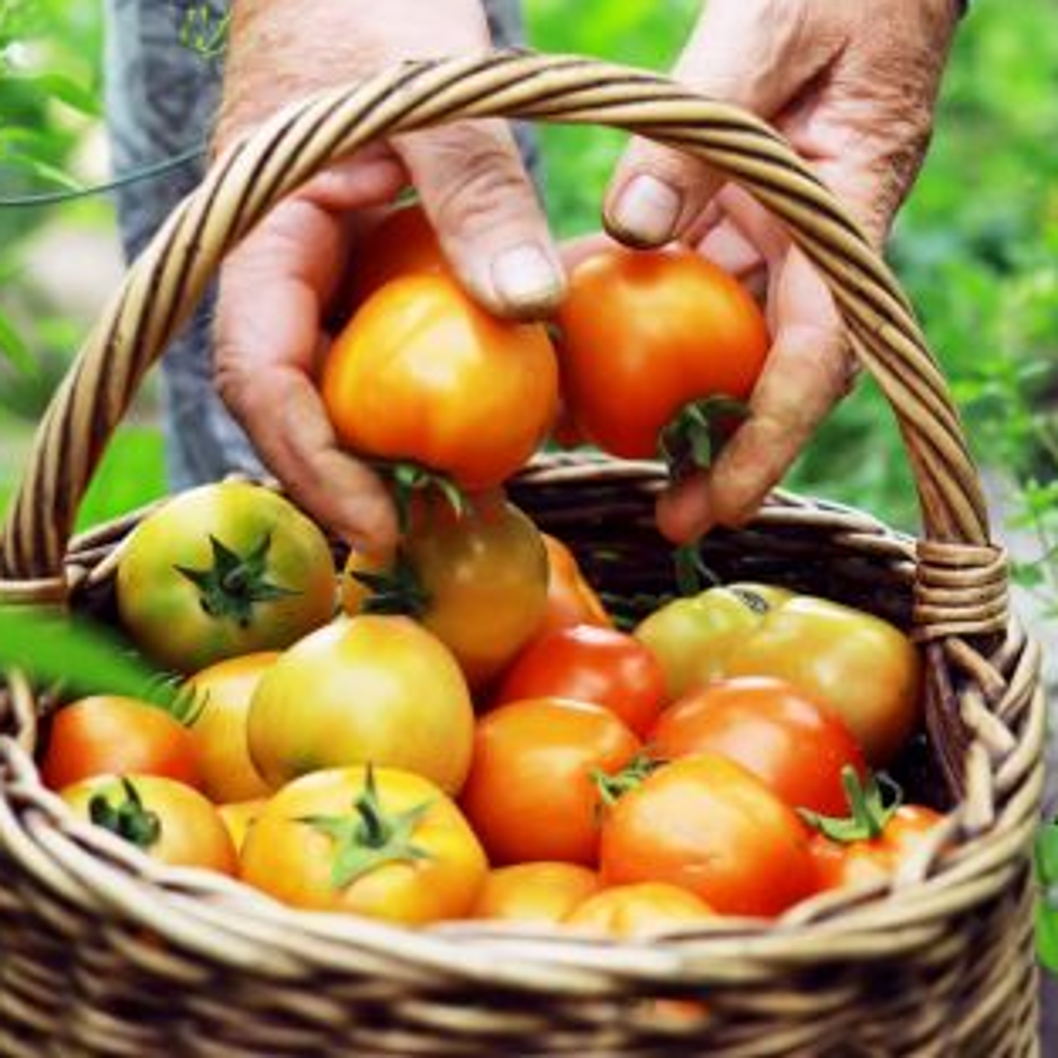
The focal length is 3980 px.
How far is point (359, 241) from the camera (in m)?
1.149
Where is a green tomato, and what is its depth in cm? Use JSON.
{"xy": [221, 576], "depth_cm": 112.8}
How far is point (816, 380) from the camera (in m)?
1.139
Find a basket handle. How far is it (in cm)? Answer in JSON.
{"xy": [508, 92], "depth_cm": 104.3}
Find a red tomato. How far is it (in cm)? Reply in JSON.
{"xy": [441, 383], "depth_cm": 106.5}
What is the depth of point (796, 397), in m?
1.136
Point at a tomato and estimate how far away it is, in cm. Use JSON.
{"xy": [366, 846], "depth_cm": 101.9}
